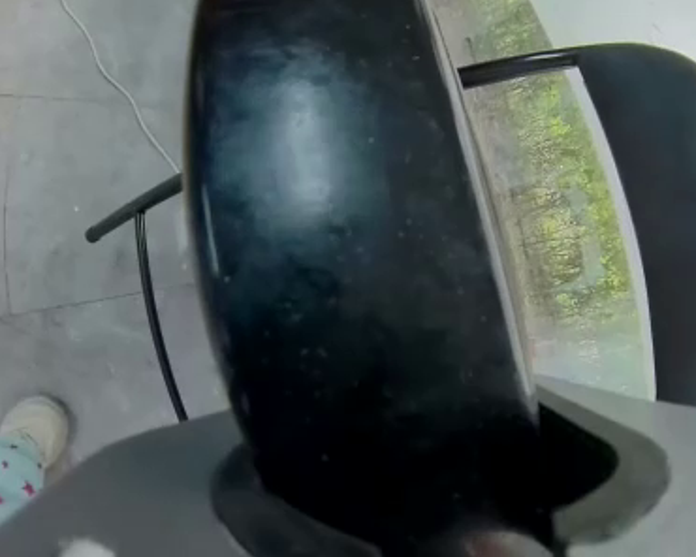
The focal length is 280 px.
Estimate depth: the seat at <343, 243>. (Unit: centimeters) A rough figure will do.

It's roughly 6 cm from the lens.

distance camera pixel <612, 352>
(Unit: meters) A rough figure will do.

It's roughly 0.46 m from the lens.

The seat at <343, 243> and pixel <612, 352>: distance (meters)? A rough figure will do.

0.73 m

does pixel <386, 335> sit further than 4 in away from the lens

No.

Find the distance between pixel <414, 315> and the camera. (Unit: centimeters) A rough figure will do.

I'd say 6 cm.

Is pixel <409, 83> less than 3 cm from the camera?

No.

